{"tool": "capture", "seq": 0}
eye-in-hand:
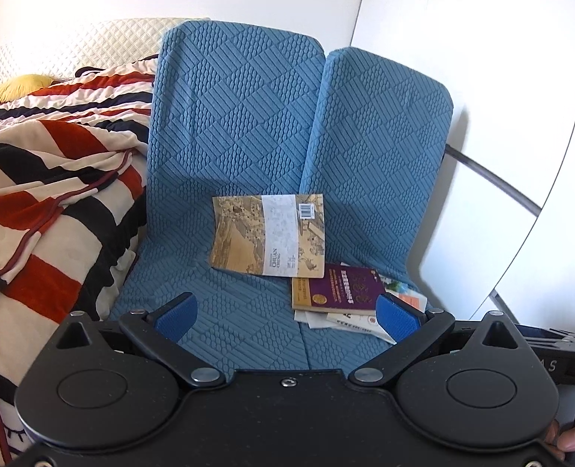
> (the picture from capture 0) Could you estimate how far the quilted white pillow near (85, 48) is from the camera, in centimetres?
About 113.6 cm
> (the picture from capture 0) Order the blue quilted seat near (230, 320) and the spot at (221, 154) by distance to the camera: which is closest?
The blue quilted seat near (230, 320)
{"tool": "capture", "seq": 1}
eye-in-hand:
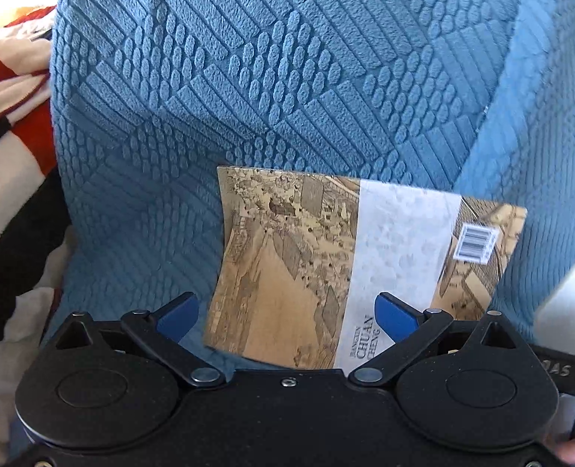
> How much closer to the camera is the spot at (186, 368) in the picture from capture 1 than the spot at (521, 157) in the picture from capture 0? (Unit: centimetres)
39.5 cm
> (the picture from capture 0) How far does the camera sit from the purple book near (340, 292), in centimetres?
About 63.3 cm
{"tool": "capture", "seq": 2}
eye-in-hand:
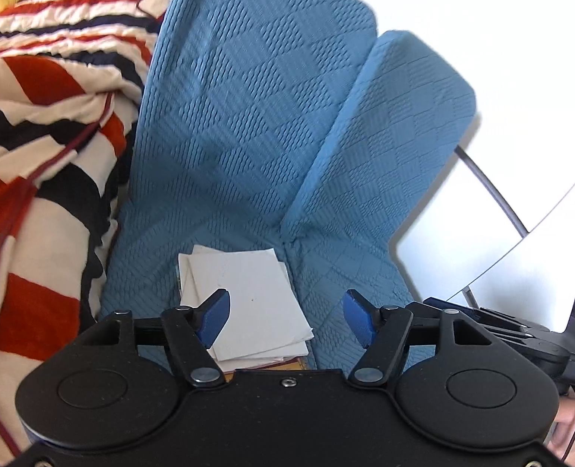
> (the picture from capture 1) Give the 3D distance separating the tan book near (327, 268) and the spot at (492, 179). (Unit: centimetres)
About 17.6 cm
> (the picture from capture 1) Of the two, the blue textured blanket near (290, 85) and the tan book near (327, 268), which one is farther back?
The tan book
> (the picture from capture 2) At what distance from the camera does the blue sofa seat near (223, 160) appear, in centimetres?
About 56.8 cm
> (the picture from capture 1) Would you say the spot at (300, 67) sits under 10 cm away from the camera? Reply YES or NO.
NO
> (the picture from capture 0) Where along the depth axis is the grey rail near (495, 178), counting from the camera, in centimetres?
About 55.8 cm
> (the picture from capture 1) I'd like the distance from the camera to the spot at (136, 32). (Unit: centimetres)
About 15.4 cm
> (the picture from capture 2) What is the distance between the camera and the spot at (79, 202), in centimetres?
About 31.8 cm
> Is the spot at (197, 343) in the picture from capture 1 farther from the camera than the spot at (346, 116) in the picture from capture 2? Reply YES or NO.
NO
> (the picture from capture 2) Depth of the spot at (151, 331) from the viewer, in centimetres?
About 8.6 cm
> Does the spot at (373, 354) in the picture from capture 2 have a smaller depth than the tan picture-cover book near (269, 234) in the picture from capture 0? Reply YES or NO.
YES
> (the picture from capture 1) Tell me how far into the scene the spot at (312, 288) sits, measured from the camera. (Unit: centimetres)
About 25.4 cm
